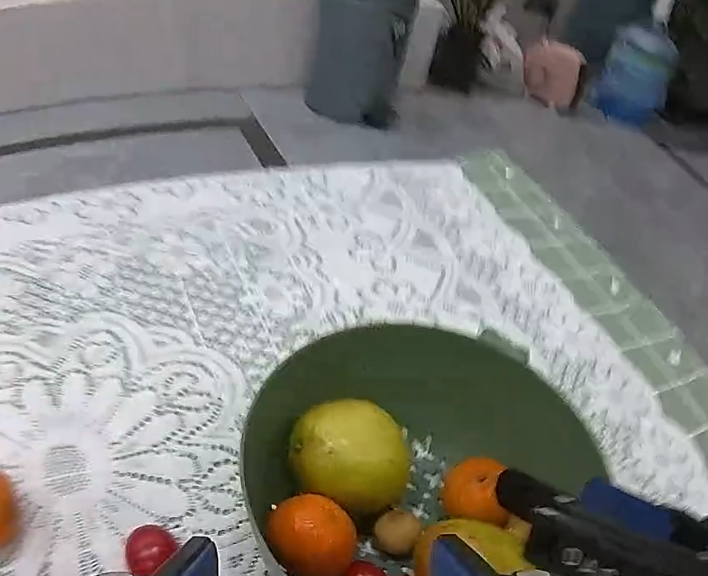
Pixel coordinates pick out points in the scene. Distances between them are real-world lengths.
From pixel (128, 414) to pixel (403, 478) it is 0.178m.
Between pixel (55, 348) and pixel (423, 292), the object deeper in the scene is pixel (423, 292).
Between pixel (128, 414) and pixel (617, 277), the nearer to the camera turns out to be pixel (128, 414).
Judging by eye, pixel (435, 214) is 0.624m from the camera.
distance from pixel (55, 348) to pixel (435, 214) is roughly 0.381m
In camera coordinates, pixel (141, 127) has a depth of 1.529m.
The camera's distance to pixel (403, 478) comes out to 0.331m.
